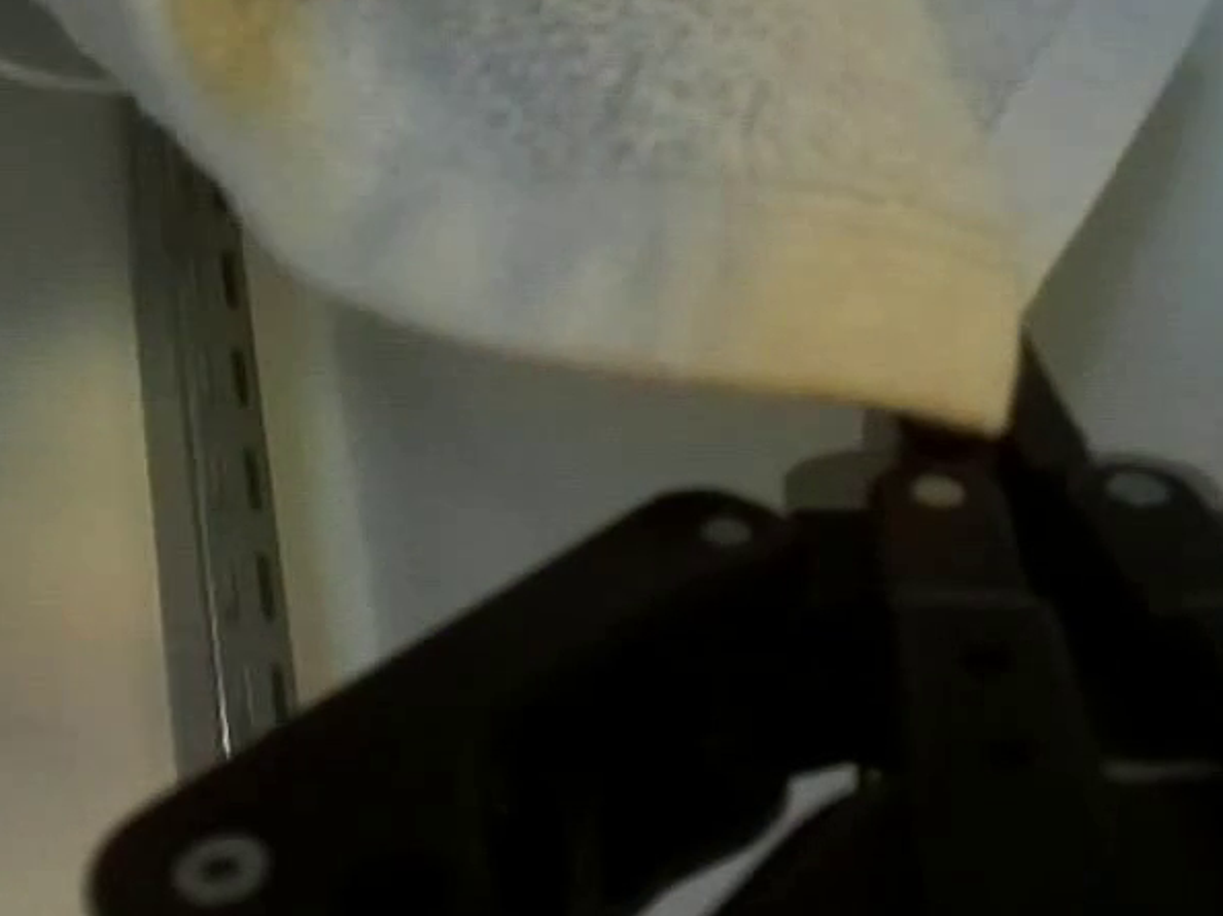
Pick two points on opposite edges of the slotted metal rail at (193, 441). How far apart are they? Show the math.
Actual size ~ 3.7 cm
Edge pixels: (147, 446), (266, 435)
Apparent size = sqrt((266 - 147)**2 + (446 - 435)**2) = 120 px
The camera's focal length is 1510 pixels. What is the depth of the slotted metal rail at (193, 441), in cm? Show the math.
Distance = focal length * actual size / apparent size = 1510 * 3.7 / 120 = 46.6 cm
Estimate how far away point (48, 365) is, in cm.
46.6
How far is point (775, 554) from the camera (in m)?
0.118
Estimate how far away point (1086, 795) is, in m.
0.084
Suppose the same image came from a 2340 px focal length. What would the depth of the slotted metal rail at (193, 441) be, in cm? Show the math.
Distance = focal length * actual size / apparent size = 2340 * 3.7 / 120 = 72.2 cm
